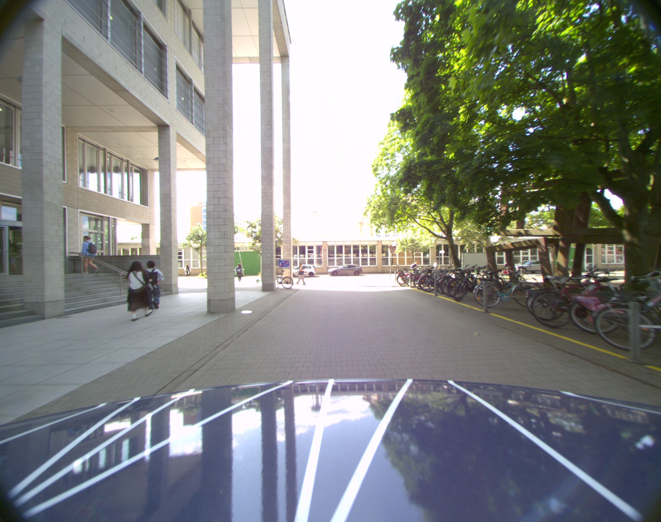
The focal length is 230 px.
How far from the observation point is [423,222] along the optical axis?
18.1m

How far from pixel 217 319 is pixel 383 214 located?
1162cm

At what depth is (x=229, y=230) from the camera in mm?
7077

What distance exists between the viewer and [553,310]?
462 centimetres

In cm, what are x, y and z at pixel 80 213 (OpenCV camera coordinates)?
(-1387, -276, 1282)

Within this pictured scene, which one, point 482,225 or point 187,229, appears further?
point 187,229

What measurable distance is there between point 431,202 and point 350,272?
872 inches

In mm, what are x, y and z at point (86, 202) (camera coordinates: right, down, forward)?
(-13910, -3453, 13168)

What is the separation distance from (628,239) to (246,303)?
11.7m

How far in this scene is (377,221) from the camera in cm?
1779

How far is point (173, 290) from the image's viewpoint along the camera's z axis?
1238 centimetres

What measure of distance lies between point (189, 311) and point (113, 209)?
12244mm

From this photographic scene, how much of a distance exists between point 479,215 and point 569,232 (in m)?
5.26

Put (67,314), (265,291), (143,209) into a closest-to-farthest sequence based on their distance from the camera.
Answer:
(67,314) < (265,291) < (143,209)

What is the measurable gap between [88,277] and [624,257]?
734 inches

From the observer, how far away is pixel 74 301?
27.0ft

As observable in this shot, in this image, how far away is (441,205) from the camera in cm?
721

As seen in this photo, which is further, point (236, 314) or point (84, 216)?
point (84, 216)

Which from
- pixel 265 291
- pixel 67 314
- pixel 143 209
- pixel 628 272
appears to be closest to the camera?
pixel 628 272

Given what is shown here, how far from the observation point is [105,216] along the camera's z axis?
46.7 feet

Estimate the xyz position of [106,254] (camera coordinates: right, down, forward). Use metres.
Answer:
(-14.01, -0.55, 14.47)

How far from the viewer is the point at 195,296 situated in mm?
12367
